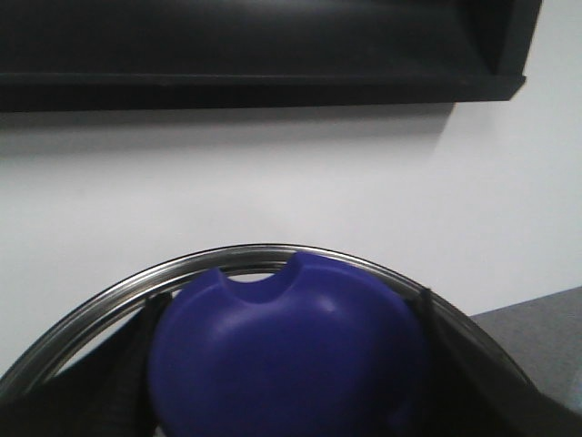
Input: Need depth of the spot at pixel <336, 374> from the camera. Use millimetres. Use a full sentence.
Output: The distance from the camera to the spot at pixel <336, 374> is 96 mm.
Input: I want the one farther from the camera, the spot at pixel <557, 161> or the spot at pixel <192, 414>. Use a full sentence.
Output: Of the spot at pixel <557, 161> and the spot at pixel <192, 414>, the one with the larger depth is the spot at pixel <557, 161>.
Input: camera to the spot at pixel <296, 328> distance pls
Use millimetres. Use a full sentence.
Output: The scene depth at the spot at pixel <296, 328> is 99 mm.
Input: Tell me how far into the scene the spot at pixel <538, 39> sits, measured from the camera. Use millimetres. Use a full sentence.
Output: The spot at pixel <538, 39> appears at a camera distance of 498 mm.
